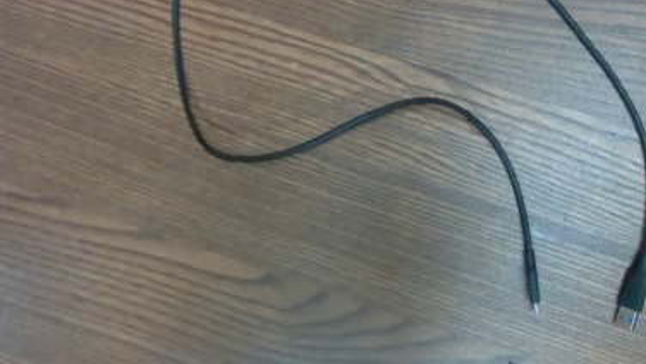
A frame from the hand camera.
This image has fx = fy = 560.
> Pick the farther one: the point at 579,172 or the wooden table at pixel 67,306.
the wooden table at pixel 67,306
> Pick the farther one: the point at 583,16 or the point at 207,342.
the point at 207,342
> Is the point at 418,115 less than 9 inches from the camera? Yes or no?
no
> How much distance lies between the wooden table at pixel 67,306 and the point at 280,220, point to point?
6.6 inches
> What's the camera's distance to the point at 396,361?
14.6 inches
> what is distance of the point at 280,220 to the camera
15.3 inches
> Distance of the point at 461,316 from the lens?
14.2 inches
